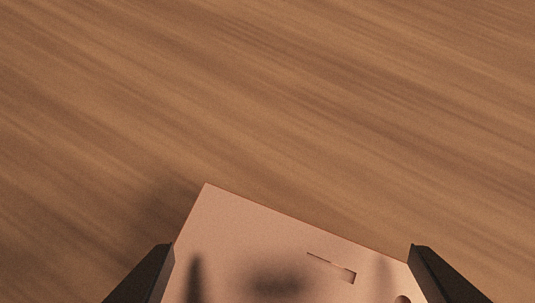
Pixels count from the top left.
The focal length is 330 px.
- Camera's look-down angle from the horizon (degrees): 68
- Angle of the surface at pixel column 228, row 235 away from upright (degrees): 90
